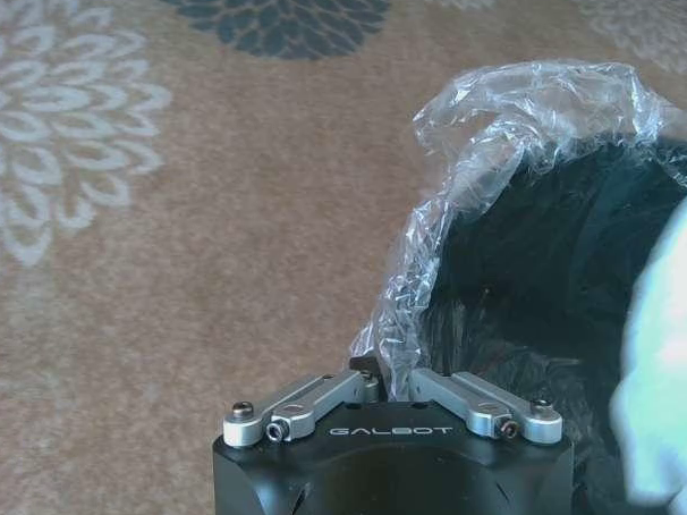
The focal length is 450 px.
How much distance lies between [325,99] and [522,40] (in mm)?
414

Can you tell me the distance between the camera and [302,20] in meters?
0.664

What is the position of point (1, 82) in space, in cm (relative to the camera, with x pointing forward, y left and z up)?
(50.4, 38.1, 19.5)

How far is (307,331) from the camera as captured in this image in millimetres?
463

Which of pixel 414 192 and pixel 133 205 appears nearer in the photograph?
pixel 133 205

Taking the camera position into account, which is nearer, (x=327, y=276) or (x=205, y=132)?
(x=327, y=276)

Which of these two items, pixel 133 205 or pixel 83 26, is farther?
pixel 83 26

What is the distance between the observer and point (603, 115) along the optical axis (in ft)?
0.593

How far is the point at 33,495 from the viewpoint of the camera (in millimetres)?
353

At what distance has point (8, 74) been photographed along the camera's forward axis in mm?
510

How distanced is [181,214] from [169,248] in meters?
0.042

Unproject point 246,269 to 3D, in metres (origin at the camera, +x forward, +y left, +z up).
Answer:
(0.477, 0.103, -0.013)

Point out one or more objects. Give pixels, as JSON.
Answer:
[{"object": "clear liner", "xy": [522, 109]}]

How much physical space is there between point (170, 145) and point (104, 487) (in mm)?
353

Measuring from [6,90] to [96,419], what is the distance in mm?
381

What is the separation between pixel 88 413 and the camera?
15.18 inches

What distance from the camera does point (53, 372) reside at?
1.290 feet

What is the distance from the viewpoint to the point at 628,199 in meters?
0.209
